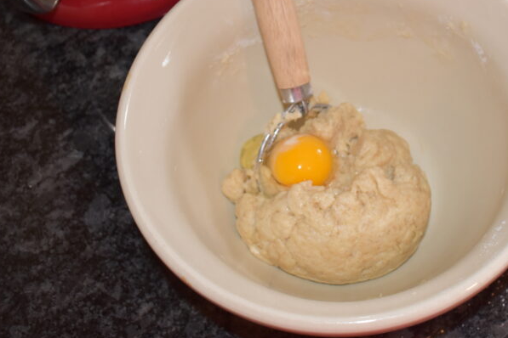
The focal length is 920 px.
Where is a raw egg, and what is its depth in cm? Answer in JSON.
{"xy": [301, 160], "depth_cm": 60.5}
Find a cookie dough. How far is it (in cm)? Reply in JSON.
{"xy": [339, 207], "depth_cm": 57.5}
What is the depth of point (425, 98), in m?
0.660
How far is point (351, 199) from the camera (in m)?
0.580
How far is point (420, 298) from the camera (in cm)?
48.9
